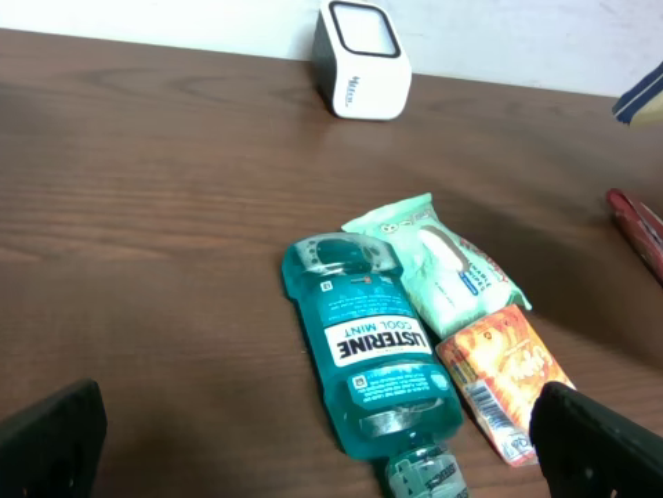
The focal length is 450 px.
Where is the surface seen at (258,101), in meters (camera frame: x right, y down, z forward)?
(-0.078, -0.156, 0.474)

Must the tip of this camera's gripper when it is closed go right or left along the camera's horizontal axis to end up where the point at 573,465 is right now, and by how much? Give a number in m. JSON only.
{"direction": "right", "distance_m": 0.049}

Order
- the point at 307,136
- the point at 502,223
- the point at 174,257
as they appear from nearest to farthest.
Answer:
the point at 174,257
the point at 502,223
the point at 307,136

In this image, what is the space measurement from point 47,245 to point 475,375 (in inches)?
10.49

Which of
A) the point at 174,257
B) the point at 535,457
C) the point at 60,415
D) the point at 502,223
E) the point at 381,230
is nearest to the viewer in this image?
the point at 60,415

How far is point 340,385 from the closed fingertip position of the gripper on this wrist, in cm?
12.9

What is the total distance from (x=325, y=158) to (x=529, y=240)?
0.199 m

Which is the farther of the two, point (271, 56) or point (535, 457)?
point (271, 56)

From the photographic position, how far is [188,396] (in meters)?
0.228

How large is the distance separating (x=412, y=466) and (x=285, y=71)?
47.3cm

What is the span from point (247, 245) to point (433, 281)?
129mm

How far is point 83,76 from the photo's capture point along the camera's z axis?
430mm

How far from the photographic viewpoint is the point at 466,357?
24.4 cm

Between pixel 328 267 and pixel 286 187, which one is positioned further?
pixel 286 187

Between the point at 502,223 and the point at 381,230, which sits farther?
the point at 502,223

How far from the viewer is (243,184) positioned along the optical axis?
36.5 centimetres

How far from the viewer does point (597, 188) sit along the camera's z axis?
51.1cm

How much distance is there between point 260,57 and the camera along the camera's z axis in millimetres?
560

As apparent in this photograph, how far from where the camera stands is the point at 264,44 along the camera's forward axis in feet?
1.836

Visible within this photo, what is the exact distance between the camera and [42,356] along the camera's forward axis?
22.3 cm

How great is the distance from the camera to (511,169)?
497 mm

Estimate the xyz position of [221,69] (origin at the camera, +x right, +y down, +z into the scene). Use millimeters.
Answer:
(-126, -205, 508)

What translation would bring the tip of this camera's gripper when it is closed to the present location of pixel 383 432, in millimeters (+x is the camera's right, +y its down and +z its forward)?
(28, 51, 113)

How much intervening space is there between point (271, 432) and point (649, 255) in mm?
380

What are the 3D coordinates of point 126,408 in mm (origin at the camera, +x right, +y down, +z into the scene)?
(-101, 78, 215)

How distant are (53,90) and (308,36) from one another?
0.309 metres

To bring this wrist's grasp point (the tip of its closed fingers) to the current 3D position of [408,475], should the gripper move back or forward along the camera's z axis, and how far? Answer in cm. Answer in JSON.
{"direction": "forward", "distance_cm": 11.2}
